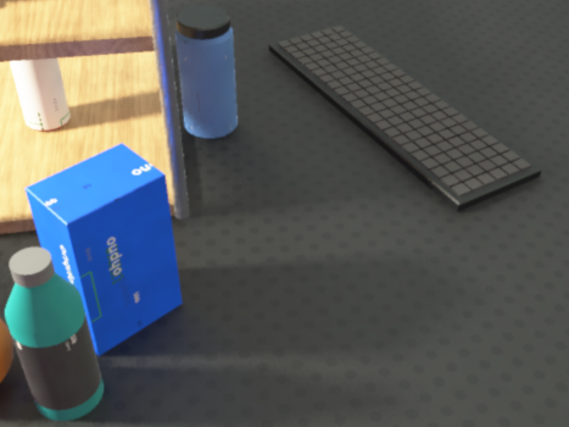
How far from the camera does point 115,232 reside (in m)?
0.66

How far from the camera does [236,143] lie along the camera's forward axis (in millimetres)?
983

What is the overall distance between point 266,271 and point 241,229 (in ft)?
0.23

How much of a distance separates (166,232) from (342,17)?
26.29 inches

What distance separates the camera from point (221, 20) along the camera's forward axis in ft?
2.97

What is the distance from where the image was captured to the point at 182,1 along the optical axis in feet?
4.24

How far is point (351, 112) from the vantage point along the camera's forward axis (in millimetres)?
1013

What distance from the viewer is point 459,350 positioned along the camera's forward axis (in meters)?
0.72

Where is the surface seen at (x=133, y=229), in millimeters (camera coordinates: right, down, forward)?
(-129, 14, 676)

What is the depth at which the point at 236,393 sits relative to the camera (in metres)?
0.69

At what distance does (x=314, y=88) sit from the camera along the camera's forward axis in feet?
3.53

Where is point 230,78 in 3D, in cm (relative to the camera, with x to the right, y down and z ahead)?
(-6.4, -16.3, 94.7)

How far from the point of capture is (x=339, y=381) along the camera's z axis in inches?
27.52

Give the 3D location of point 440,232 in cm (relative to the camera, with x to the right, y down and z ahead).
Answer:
(17.2, 2.1, 85.2)
